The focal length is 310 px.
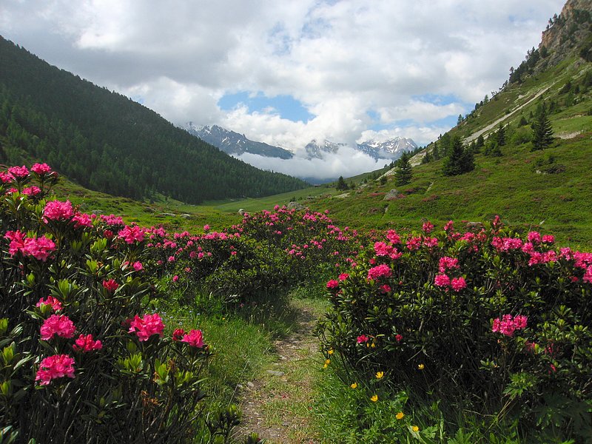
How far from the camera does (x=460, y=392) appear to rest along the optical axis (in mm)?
3168

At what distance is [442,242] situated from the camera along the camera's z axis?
13.5ft

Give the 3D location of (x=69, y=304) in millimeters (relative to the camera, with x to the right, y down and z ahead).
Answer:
(-1465, 535, 1979)

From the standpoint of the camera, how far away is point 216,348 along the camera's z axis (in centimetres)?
480

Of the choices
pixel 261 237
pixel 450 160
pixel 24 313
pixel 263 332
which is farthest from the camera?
pixel 450 160

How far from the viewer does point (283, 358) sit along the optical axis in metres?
5.46

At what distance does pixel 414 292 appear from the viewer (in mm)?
3615

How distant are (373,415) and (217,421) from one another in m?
2.01

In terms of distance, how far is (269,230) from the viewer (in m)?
11.9

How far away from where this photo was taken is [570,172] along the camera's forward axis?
39.7m

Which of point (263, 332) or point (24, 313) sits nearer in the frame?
point (24, 313)

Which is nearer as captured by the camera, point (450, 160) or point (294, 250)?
point (294, 250)

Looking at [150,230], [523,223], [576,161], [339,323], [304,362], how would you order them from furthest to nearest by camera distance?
1. [576,161]
2. [523,223]
3. [150,230]
4. [304,362]
5. [339,323]

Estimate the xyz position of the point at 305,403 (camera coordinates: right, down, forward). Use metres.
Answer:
(0.13, 2.40, 4.03)

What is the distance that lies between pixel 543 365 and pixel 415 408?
1.31 m

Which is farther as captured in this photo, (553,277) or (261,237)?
(261,237)

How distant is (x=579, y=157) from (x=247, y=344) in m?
57.0

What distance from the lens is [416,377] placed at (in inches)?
141

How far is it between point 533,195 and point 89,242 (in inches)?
1776

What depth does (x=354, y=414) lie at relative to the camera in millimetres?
3488

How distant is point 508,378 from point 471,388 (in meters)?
0.47

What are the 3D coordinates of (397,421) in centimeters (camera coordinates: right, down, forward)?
(106, 207, 318)

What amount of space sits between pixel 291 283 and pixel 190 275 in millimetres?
3409
